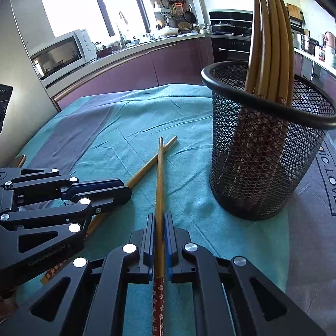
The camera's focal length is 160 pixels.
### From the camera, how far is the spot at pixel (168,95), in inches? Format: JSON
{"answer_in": 10}

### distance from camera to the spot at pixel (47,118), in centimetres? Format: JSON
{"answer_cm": 40}

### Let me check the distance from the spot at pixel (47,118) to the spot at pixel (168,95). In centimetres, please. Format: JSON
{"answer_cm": 43}

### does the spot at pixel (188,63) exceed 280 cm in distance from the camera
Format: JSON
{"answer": false}

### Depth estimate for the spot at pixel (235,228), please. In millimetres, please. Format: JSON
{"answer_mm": 109}

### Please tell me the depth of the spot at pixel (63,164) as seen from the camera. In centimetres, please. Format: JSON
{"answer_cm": 20}

